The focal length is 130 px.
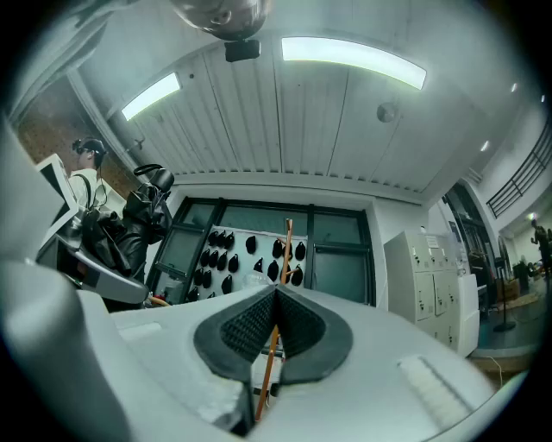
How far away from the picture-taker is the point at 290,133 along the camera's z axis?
1425mm

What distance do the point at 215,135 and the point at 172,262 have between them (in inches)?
82.31

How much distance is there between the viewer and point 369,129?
3.742ft

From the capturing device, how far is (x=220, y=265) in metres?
1.745

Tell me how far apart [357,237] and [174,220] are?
10.955 feet

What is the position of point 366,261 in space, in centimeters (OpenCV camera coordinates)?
(127.8, 55.0, 157.6)

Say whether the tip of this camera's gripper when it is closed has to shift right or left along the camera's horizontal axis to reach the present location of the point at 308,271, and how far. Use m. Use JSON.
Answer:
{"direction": "right", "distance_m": 0.418}

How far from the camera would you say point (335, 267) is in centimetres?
162.4

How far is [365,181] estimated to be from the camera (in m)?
1.808

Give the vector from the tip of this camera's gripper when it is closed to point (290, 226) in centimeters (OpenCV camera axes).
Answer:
(11.3, -1.8, 83.6)

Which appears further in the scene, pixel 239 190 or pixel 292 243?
pixel 239 190

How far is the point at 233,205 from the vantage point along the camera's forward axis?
235.8cm

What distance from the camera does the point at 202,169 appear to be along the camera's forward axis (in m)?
2.160

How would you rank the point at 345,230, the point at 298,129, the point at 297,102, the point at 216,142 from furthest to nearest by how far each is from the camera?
the point at 345,230
the point at 216,142
the point at 298,129
the point at 297,102

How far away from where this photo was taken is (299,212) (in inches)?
86.17

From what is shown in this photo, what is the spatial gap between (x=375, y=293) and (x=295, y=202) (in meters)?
1.749

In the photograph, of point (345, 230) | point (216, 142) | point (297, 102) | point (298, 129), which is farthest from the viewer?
point (345, 230)

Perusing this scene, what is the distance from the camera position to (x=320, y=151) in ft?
5.126

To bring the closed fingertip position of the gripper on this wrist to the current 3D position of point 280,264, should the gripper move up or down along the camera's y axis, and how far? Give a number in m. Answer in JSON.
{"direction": "down", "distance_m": 0.524}

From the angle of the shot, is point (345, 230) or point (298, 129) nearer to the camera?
point (298, 129)

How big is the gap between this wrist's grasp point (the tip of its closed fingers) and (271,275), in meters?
1.645

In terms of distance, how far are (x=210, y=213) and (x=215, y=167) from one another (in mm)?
859

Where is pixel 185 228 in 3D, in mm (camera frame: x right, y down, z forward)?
(-1589, 115, 2056)

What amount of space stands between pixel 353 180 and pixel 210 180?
2.425 metres

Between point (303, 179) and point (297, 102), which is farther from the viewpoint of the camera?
point (303, 179)

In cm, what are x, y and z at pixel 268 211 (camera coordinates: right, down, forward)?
(-12.0, -17.1, 225.0)

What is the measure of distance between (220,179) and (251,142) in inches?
34.89
